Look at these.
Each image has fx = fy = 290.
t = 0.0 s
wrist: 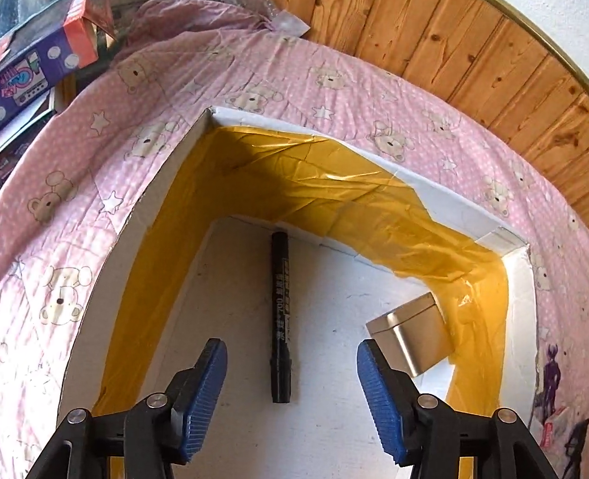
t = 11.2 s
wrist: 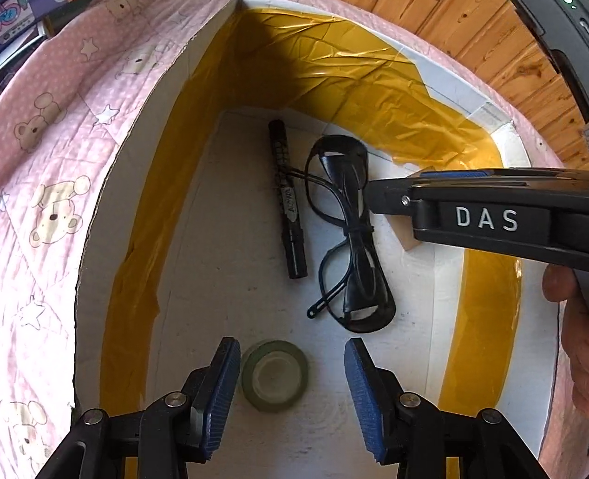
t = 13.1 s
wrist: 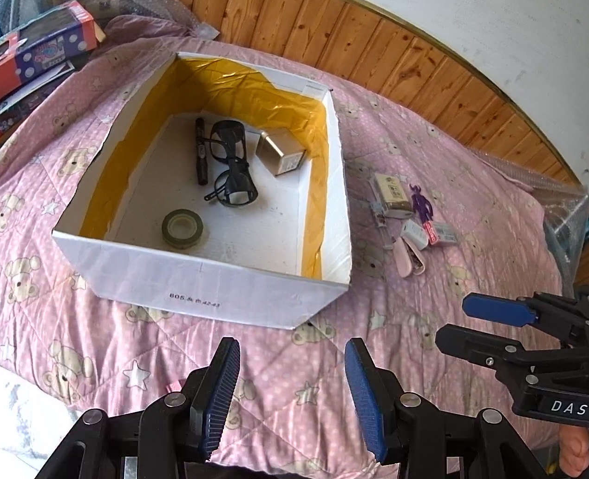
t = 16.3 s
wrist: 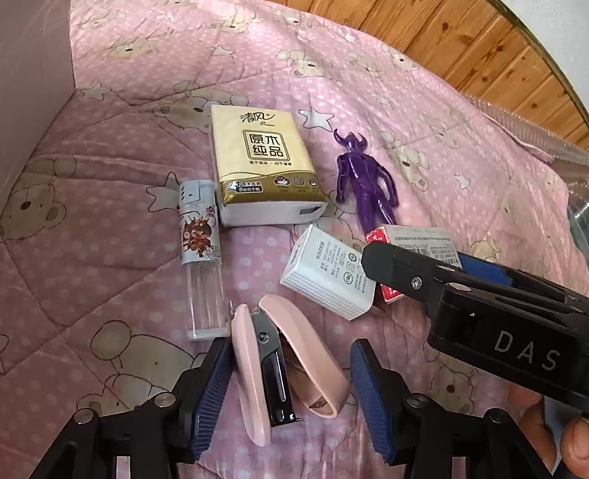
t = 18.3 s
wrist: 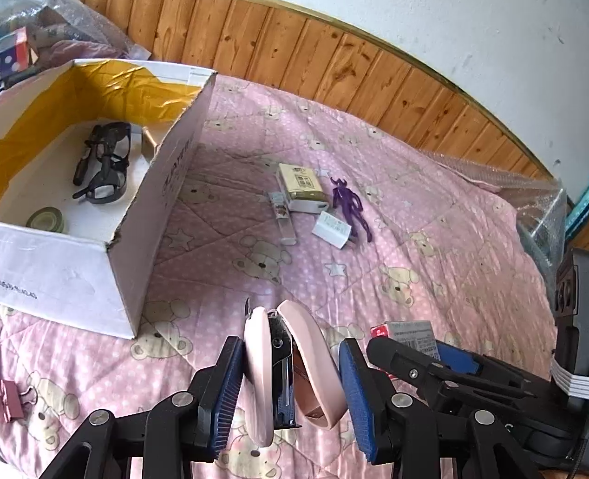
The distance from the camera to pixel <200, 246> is 283 mm.
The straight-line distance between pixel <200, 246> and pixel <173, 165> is 91 mm.
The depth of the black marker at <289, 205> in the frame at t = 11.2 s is 208 mm.
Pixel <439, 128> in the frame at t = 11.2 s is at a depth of 209 mm.
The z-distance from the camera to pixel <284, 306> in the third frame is 237 mm.
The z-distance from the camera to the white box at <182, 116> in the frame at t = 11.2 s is 128 mm.
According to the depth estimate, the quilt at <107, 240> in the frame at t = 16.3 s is 118 mm from the camera.
